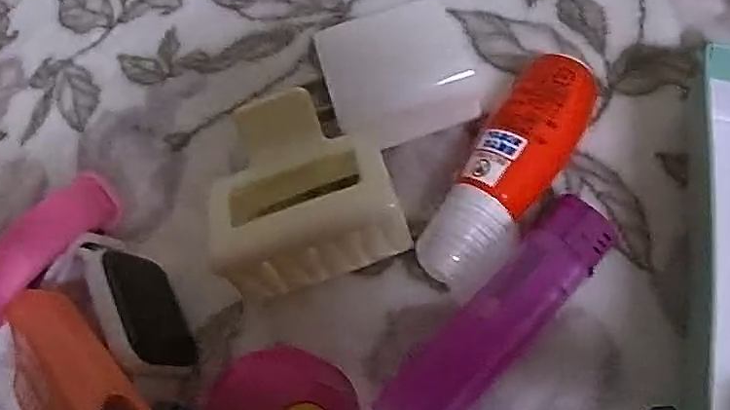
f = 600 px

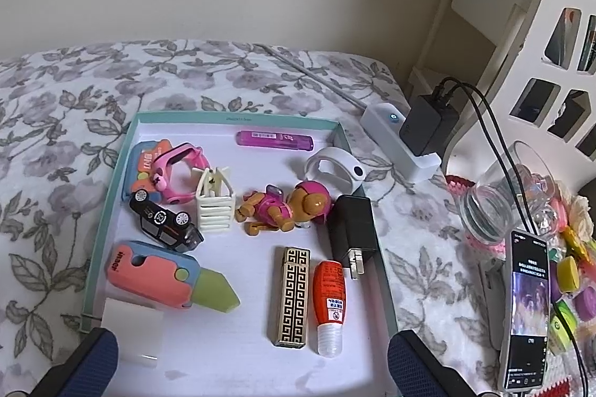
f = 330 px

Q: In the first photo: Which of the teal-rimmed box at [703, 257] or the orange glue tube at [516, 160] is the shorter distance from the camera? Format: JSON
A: {"value": "teal-rimmed box"}
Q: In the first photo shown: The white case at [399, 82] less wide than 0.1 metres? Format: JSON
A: {"value": true}
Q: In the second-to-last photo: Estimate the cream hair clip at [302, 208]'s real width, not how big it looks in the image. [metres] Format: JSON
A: {"value_m": 0.050}
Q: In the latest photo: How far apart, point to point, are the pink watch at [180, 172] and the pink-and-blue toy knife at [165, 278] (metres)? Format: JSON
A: {"value_m": 0.127}
